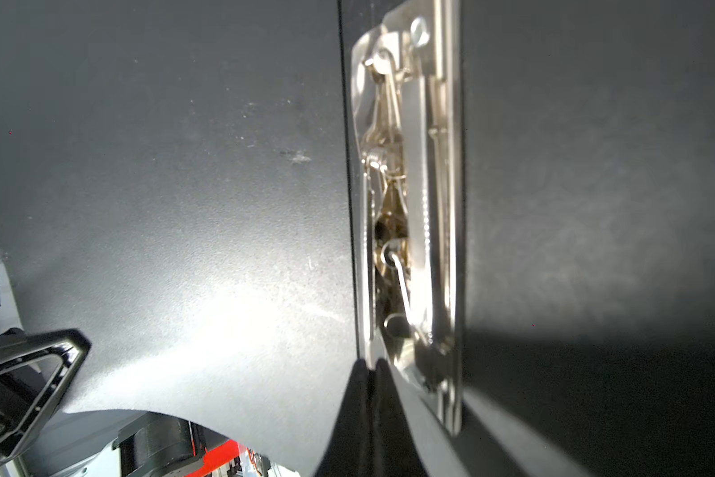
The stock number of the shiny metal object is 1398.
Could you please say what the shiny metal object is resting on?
A dark grey surface
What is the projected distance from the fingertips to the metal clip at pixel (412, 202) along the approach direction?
0.8 centimetres.
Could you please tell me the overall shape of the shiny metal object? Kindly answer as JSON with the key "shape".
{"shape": "long and narrow"}
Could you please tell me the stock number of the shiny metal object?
1398
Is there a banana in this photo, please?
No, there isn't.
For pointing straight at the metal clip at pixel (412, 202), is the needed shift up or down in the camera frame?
Up.
